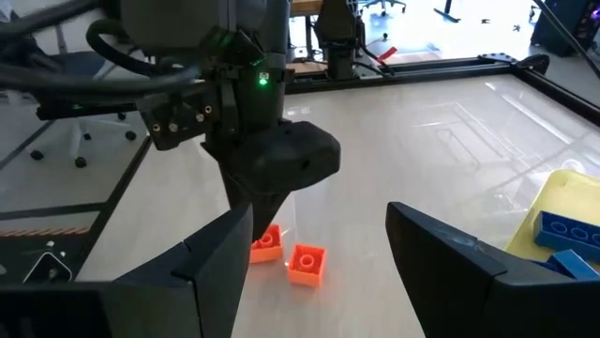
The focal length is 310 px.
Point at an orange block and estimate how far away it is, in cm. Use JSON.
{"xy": [307, 262], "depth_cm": 29.7}
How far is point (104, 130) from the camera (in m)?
2.394
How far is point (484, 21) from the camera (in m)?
3.548
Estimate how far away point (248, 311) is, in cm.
28.1
